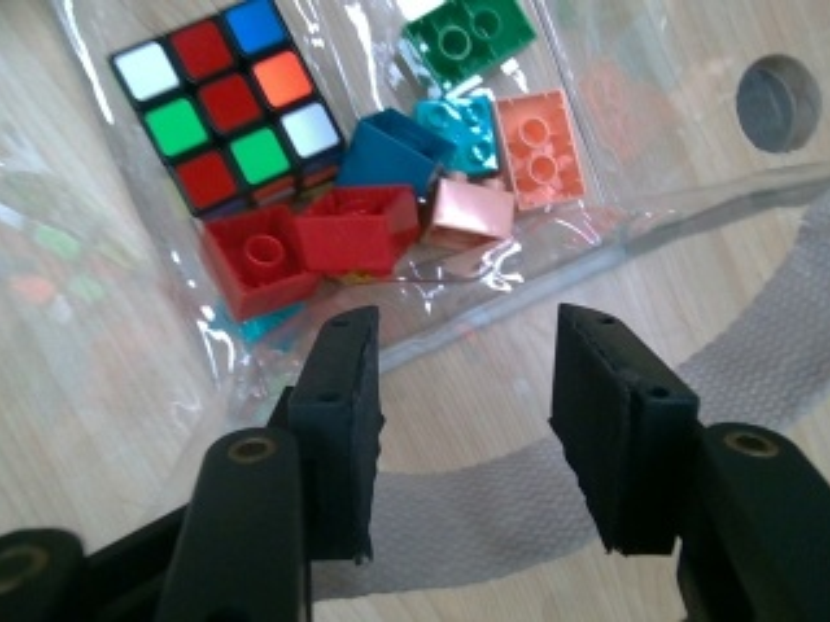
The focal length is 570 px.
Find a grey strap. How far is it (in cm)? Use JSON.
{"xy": [782, 338], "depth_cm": 9.6}
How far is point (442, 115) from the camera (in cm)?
22.8
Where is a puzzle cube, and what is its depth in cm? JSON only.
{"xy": [229, 104], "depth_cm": 17.9}
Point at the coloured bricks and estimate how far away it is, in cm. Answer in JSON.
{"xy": [483, 138], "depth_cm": 23.1}
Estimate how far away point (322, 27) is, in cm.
23.9
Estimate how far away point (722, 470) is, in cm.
6.1
